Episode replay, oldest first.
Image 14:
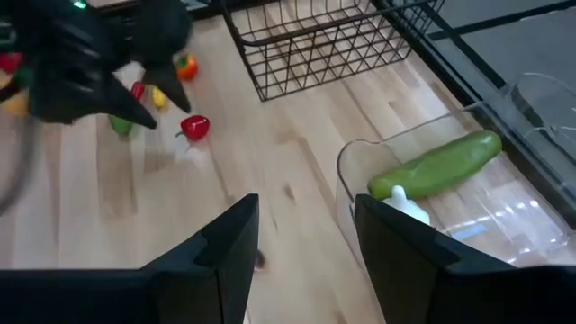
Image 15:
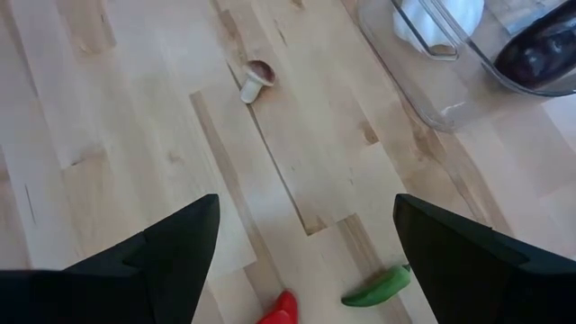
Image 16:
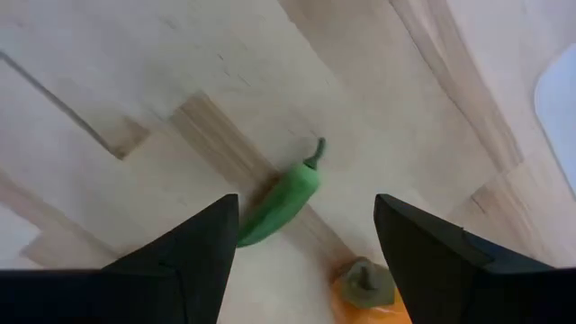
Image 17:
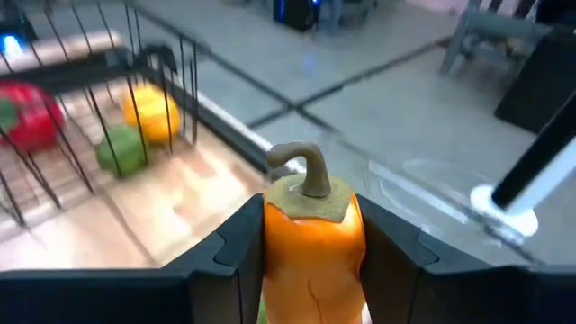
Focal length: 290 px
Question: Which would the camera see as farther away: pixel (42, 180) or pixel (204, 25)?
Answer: Pixel (204, 25).

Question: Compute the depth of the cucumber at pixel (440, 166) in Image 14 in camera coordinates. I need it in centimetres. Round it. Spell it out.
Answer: Thirty-one centimetres.

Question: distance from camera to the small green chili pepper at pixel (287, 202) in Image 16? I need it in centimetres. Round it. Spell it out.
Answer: Twelve centimetres.

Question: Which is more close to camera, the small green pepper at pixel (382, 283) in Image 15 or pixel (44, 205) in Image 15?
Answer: The small green pepper at pixel (382, 283) in Image 15.

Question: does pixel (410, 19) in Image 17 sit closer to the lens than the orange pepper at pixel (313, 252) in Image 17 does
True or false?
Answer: False.

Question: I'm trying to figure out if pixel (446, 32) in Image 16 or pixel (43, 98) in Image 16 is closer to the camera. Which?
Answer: Pixel (43, 98) in Image 16.

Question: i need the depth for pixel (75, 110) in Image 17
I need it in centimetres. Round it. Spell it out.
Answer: Thirty-nine centimetres.

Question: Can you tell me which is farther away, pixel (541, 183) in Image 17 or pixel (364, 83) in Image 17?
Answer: Pixel (364, 83) in Image 17.

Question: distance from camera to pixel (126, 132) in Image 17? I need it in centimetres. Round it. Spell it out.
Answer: Thirty centimetres.

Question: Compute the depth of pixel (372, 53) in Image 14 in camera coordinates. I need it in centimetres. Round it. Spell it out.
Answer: Forty-six centimetres.

